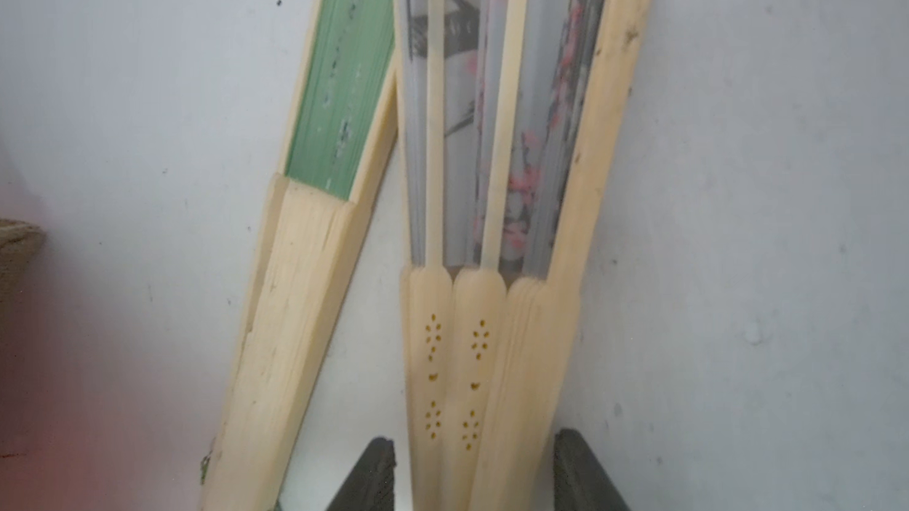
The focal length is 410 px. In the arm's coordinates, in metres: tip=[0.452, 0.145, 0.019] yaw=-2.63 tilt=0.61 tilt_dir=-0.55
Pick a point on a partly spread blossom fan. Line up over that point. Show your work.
Partly spread blossom fan: at (492, 128)
Spot straight below the gripper: (450, 457)
Error right in the image ≈ 0.012 m
Error up in the image ≈ 0.068 m
Image right, in the arm's axes = (cos(yaw), sin(yaw)) = (cos(-2.63), sin(-2.63)) = (-0.872, -0.490)
Image up, in the arm's axes = (-sin(yaw), cos(yaw)) = (0.490, -0.872)
Move = error right × image right + error up × image up = 0.012 × (-0.872, -0.490) + 0.068 × (0.490, -0.872) = (0.023, -0.065) m
Target = tip + move = (0.452, 0.145) + (0.023, -0.065) = (0.475, 0.080) m
Length of the move = √(0.023² + (-0.065)²) = 0.069 m
Lined up before the move (within 0.02 m)? 0.069 ≥ 0.02, so no
